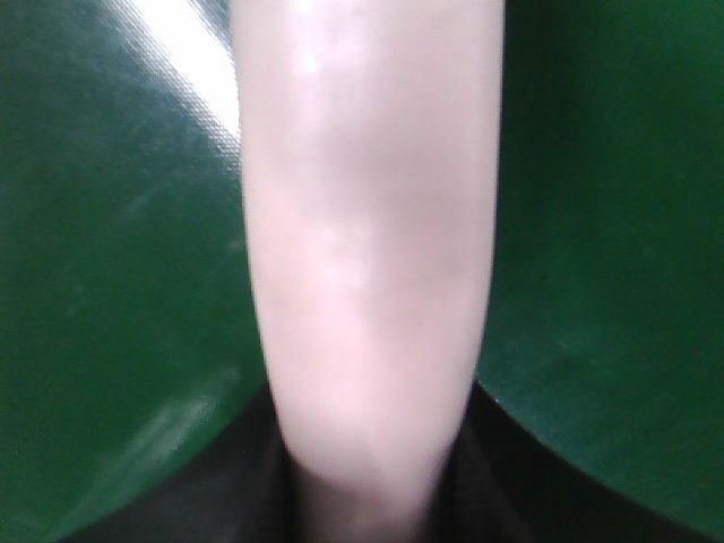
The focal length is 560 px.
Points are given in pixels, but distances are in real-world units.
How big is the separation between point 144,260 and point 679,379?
0.150 meters

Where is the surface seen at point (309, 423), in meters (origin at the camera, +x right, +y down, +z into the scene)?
(-0.008, 0.027, 0.088)

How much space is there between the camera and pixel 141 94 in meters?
0.145

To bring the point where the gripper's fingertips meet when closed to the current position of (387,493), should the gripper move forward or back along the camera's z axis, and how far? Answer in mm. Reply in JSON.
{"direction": "back", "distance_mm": 32}

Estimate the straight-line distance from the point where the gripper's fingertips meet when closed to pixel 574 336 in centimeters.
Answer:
6.6

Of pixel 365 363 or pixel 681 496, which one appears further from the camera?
pixel 681 496

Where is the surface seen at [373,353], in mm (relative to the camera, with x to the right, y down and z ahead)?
(2, 14, 80)

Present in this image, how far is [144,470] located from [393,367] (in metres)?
0.125

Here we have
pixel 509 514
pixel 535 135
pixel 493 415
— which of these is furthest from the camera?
pixel 535 135

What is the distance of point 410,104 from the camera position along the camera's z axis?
0.072 m

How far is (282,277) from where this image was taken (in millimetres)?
83

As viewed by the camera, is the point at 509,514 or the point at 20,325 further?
the point at 20,325

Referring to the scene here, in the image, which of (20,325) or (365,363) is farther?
(20,325)

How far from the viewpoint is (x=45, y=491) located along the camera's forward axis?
17.7 centimetres

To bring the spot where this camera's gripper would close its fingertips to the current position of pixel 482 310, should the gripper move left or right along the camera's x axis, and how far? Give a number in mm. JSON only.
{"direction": "right", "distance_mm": 20}

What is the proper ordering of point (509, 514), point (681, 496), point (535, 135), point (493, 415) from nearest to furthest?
point (509, 514)
point (493, 415)
point (535, 135)
point (681, 496)

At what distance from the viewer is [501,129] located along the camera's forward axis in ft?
0.461

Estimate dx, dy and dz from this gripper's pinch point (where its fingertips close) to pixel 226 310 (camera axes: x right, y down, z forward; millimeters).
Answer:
(-38, -14, 37)

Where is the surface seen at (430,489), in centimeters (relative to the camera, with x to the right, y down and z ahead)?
(1.2, 4.0, 9.6)

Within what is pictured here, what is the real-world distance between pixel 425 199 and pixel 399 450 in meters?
0.039

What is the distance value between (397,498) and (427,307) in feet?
0.107

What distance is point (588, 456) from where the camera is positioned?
160mm

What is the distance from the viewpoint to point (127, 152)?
149 mm

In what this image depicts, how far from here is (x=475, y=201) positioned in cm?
8.1

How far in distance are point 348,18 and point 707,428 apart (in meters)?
0.152

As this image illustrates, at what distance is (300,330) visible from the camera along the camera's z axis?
0.083m
